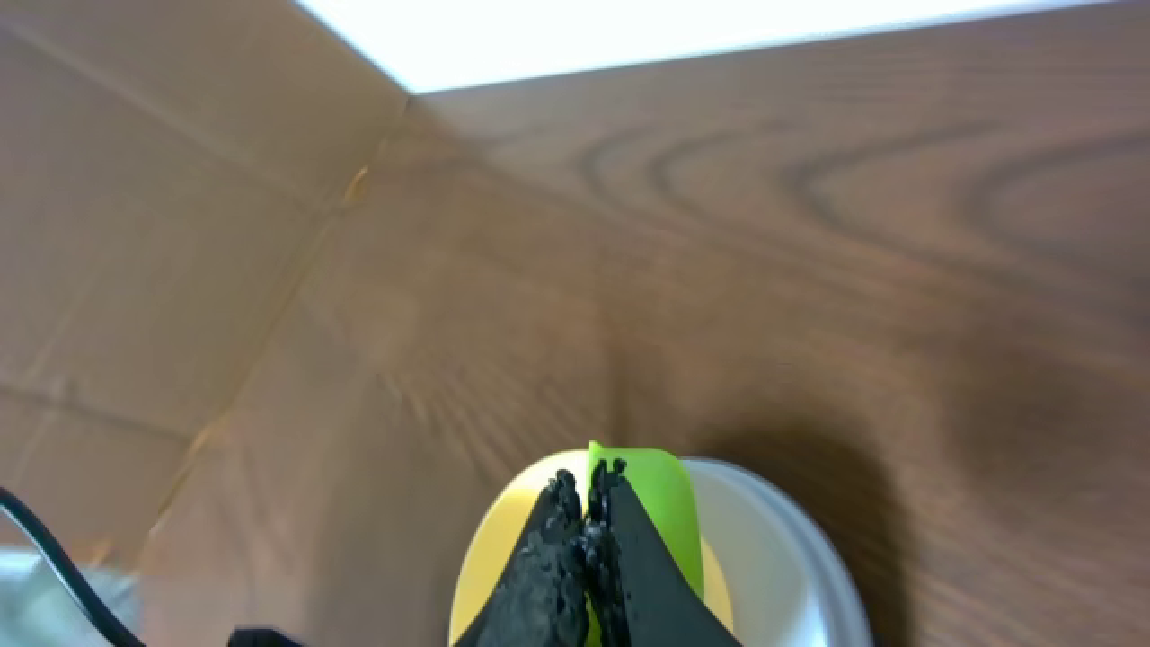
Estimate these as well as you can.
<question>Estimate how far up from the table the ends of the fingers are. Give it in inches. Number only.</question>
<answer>7.2</answer>
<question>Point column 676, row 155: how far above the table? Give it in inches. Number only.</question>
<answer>0.0</answer>
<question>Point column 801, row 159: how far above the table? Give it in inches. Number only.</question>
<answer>0.0</answer>
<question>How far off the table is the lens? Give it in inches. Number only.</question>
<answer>10.1</answer>
